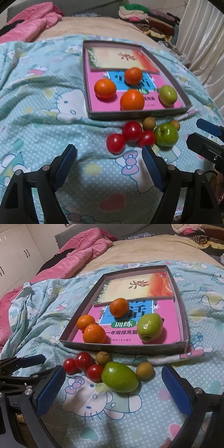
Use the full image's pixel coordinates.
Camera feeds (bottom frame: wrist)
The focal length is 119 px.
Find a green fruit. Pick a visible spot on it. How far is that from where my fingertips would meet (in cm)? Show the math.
Where the fingertips would meet: pixel (115, 364), depth ≈ 12.9 cm
Green fruit: pixel (149, 327), depth ≈ 16.4 cm
Ahead = object depth - fingertip depth = 16.4 - 12.9 = 3.5 cm
Right of the fingertips ≈ 4.9 cm
Down from the fingertips ≈ -4.3 cm
Total distance = √(ahead² + right² + down²) = √(3.5² + 4.9² + (-4.3)²) = 7.4 cm
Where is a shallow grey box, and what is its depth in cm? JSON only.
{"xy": [183, 312], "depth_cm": 16.5}
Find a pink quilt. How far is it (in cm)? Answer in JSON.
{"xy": [81, 252], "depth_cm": 74.7}
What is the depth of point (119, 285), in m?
0.33
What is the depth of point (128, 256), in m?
0.60
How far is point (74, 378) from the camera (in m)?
0.19
